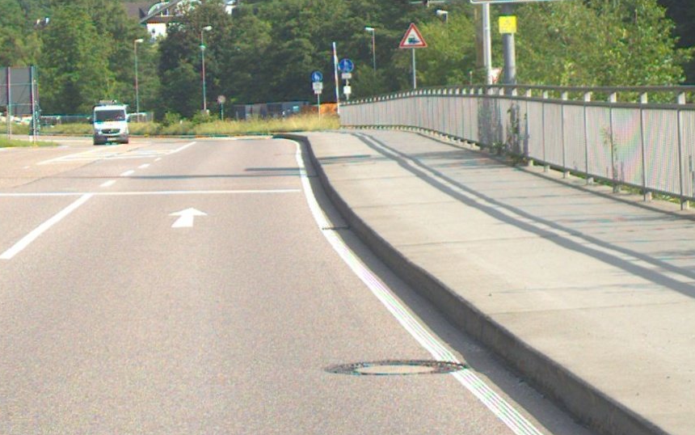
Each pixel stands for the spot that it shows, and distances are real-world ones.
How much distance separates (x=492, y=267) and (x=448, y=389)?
7072 millimetres

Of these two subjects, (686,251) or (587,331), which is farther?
(686,251)

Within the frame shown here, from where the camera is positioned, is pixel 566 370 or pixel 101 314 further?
pixel 101 314

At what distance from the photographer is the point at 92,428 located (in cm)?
1295

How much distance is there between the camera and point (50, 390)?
14720 millimetres

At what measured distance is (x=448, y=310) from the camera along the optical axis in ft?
65.4

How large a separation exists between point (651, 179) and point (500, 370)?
1506cm

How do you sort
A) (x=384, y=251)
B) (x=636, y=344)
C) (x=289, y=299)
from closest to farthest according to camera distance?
(x=636, y=344), (x=289, y=299), (x=384, y=251)

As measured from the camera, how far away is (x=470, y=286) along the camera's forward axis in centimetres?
1982

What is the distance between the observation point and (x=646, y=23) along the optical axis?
158ft

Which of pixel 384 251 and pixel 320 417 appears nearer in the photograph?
pixel 320 417

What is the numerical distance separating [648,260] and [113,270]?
18.6ft

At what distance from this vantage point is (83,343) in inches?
691

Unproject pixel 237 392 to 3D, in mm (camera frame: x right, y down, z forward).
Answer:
(-578, 912, 14574)

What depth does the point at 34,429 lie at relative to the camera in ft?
42.4

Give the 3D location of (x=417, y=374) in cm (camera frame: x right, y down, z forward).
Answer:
(39, 88, 1557)

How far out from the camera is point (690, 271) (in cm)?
2033

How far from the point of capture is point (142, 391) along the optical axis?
47.9 feet

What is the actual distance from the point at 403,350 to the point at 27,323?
3250 mm

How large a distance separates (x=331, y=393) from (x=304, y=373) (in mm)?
1138

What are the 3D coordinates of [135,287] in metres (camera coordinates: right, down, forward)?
(-1.74, 0.57, 22.70)

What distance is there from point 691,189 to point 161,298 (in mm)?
8398

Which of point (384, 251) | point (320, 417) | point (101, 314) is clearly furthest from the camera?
point (384, 251)
